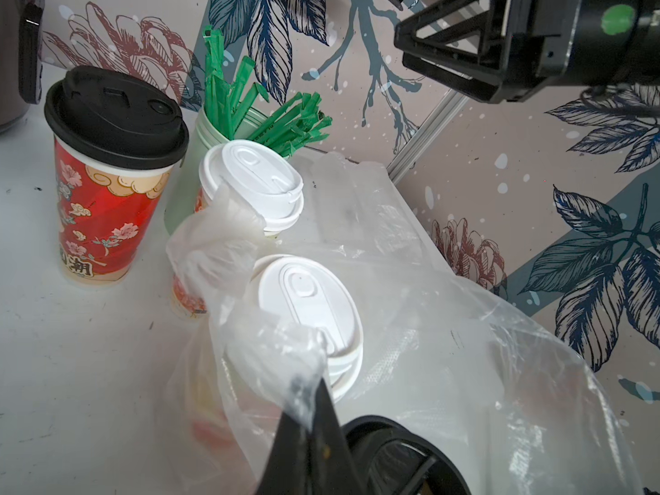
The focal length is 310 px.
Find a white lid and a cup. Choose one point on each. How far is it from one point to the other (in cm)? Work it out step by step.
White lid: pixel (260, 175), depth ≈ 24.0 cm
Cup: pixel (121, 135), depth ≈ 19.2 cm
Offset in the image plane ≈ 8.2 cm
Depth offset = 24.0 − 19.2 = 4.8 cm
Total distance = √(offset in the image plane² + depth offset²) = √(8.2² + 4.8²) = 9.5 cm
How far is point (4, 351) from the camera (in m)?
0.23
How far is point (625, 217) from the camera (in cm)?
53.9
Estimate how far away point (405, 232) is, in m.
0.63
